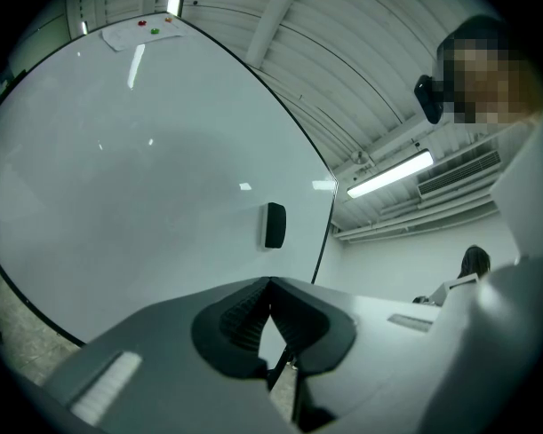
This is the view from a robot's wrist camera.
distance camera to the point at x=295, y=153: 42 cm
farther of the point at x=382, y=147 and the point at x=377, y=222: the point at x=377, y=222
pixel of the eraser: x=275, y=224
